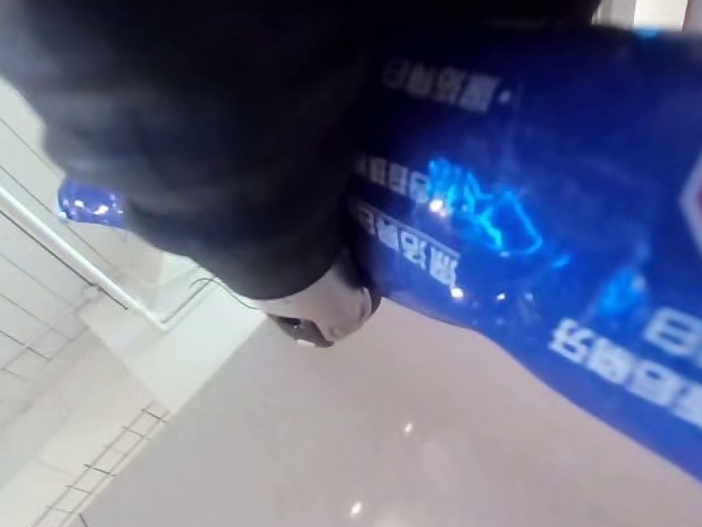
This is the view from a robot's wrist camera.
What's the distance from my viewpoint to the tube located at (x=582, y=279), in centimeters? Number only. 5.7
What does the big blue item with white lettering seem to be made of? Glossy plastic film
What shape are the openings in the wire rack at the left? Rectangular
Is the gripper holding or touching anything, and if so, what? A shiny blue package, it seems
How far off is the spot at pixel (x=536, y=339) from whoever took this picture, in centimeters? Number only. 6.4
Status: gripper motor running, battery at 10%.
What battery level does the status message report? 10%
